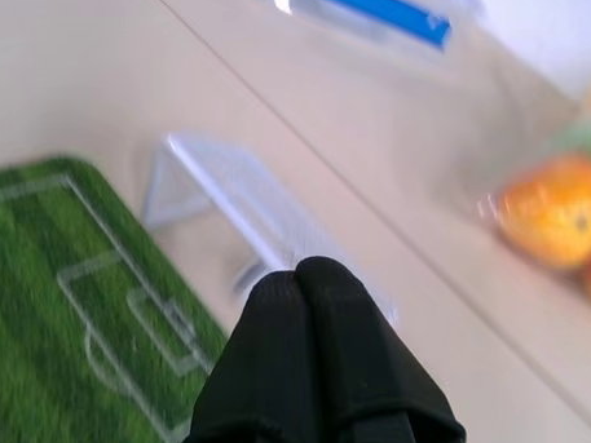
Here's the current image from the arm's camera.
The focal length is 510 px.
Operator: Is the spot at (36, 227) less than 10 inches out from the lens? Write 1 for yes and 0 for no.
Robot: 1
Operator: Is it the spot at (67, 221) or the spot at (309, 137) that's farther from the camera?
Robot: the spot at (309, 137)
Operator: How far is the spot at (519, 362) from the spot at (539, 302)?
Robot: approximately 2.2 inches
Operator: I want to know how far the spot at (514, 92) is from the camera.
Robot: approximately 21.3 inches
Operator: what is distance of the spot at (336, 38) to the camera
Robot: approximately 17.7 inches
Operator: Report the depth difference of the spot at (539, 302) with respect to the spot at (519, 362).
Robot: approximately 1.6 inches
